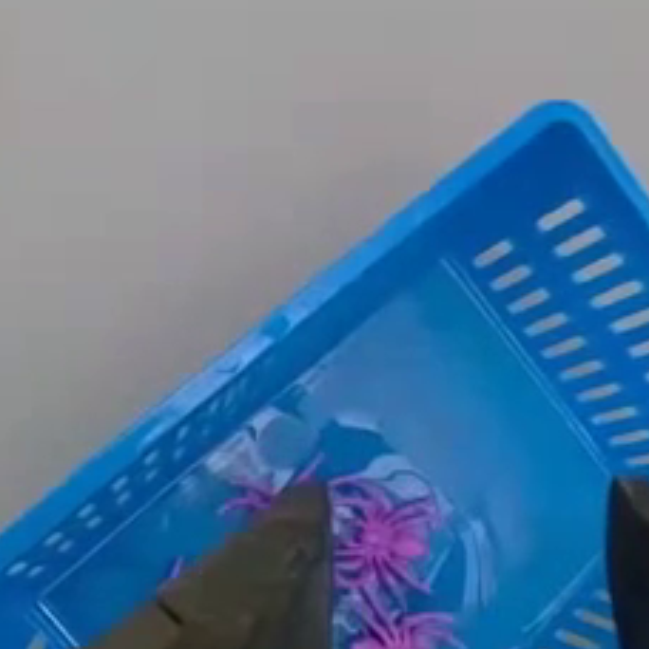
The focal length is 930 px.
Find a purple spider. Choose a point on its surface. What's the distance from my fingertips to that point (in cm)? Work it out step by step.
Where the fingertips would meet: pixel (467, 539), depth ≈ 10.9 cm
Purple spider: pixel (388, 525), depth ≈ 21.4 cm
Ahead = object depth − fingertip depth = 21.4 − 10.9 = 10.5 cm
Right of the fingertips ≈ -0.8 cm
Down from the fingertips ≈ 1.5 cm
Total distance = √(ahead² + right² + down²) = √(10.5² + (-0.8)² + 1.5²) = 10.6 cm
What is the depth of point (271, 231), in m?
0.21
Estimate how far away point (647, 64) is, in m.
0.26
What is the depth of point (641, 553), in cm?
9.4
